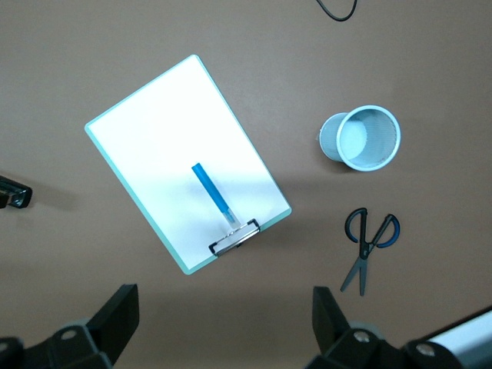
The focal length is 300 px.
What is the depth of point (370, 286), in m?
0.54
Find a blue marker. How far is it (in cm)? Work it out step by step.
Location: (197, 168)
Endpoints: (195, 165), (237, 228)
Span in the image = √((237 − 195)² + (228 − 165)²) = 76 px
Real span ≈ 12.9 cm
Depth = focal length × real span / span in the image = 300 × 12.9 / 76 = 50.9 cm
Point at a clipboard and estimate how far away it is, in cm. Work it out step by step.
Location: (177, 123)
Endpoints: (139, 89), (240, 244)
Span in the image = √((240 − 139)² + (244 − 89)²) = 185 px
Real span ≈ 30.9 cm
Depth = focal length × real span / span in the image = 300 × 30.9 / 185 = 50.1 cm
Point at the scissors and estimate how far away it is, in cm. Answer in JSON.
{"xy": [366, 246], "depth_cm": 52.8}
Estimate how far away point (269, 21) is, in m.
0.48
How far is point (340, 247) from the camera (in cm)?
53.1
